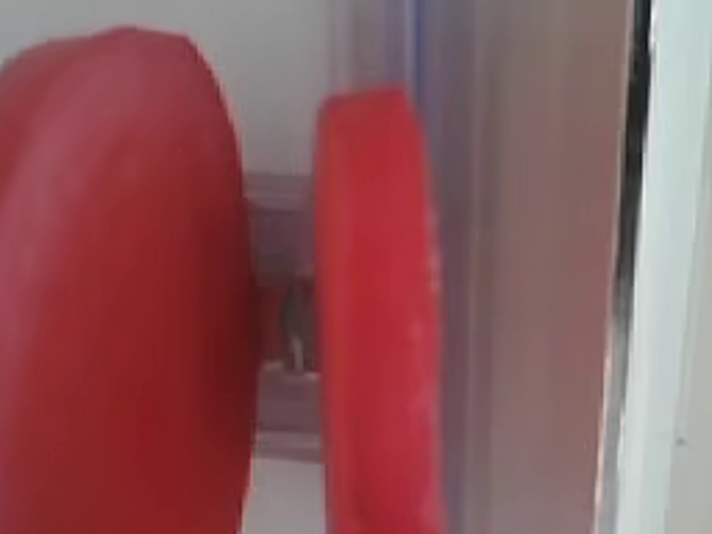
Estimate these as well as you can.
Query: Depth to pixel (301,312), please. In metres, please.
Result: 0.177 m
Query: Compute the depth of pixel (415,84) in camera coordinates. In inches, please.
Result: 6.6 in
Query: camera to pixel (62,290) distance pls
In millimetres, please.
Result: 111 mm
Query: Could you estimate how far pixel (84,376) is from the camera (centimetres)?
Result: 11.6 cm
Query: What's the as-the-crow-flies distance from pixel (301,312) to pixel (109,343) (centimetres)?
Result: 5.8 cm
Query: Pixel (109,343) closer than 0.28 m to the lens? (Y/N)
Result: Y
